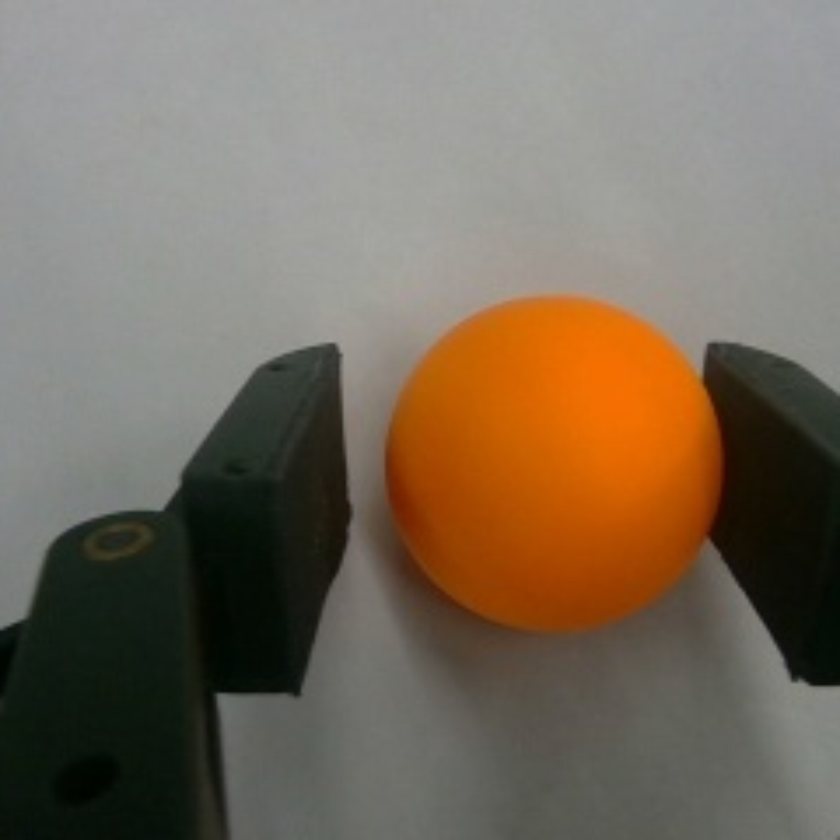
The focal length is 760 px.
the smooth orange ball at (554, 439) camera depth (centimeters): 7.7
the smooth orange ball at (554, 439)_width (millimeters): 37
